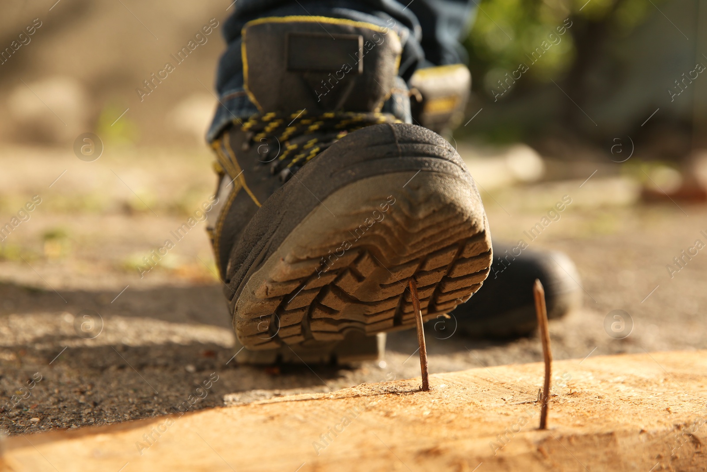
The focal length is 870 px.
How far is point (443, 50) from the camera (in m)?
0.619
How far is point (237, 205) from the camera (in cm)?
44.6
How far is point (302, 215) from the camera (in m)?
0.375
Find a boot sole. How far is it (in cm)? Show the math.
Position in the image: (369, 262)
Endpoints: (233, 323), (481, 211)
Span in pixels = √((481 - 233)² + (323 - 211)²) = 272 px
Actual span ≈ 11.9 cm
Depth = focal length · actual span / span in pixels = 870 · 11.9 / 272 = 38.1 cm
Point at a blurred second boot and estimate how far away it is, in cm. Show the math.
Position in the image: (518, 293)
Endpoints: (458, 325), (574, 266)
Span in pixels = √((574 - 458)² + (325 - 266)²) = 130 px
Actual span ≈ 9.1 cm
Depth = focal length · actual span / span in pixels = 870 · 9.1 / 130 = 60.9 cm
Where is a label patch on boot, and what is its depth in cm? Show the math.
Position in the image: (324, 52)
Endpoints: (287, 51), (363, 53)
Span in pixels = √((363 - 287)² + (53 - 51)²) = 76 px
Actual span ≈ 3.9 cm
Depth = focal length · actual span / span in pixels = 870 · 3.9 / 76 = 44.6 cm
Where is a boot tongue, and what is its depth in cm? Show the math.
Position in the image: (319, 64)
Endpoints: (244, 61), (397, 66)
Span in pixels = √((397 - 244)² + (66 - 61)²) = 153 px
Actual span ≈ 8.0 cm
Depth = focal length · actual span / span in pixels = 870 · 8.0 / 153 = 45.5 cm
